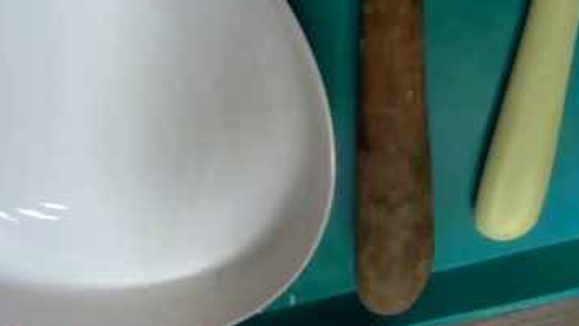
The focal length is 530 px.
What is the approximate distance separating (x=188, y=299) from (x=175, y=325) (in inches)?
0.44

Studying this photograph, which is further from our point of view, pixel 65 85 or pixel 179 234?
pixel 179 234

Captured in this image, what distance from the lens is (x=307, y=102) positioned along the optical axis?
0.146 meters

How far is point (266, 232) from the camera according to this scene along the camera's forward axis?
0.185m

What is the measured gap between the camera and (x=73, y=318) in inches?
8.39

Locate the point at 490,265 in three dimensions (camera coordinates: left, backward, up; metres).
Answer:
(-0.075, -0.188, -0.038)

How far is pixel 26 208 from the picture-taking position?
0.651 feet

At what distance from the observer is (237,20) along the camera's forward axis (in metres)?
0.142

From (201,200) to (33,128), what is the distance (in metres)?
0.056

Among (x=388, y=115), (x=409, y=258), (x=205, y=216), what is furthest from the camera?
(x=205, y=216)

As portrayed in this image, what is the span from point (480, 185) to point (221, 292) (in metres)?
0.102

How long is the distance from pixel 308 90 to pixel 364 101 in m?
0.015

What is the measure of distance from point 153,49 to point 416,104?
0.245ft

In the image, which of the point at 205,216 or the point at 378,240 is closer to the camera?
the point at 378,240

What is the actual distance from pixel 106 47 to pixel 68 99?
24 millimetres

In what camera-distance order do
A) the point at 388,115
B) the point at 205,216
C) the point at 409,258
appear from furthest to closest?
the point at 205,216
the point at 409,258
the point at 388,115

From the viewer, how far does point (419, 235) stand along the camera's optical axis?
0.513 ft

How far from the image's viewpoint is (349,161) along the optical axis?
171mm

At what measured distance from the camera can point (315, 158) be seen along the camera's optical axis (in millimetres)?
156

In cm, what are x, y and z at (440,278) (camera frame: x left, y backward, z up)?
(-5.8, -19.4, -4.4)

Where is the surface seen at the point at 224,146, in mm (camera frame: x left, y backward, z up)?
(20, -171, 5)

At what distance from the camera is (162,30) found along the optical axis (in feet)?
0.495

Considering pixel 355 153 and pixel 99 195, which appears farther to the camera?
pixel 99 195
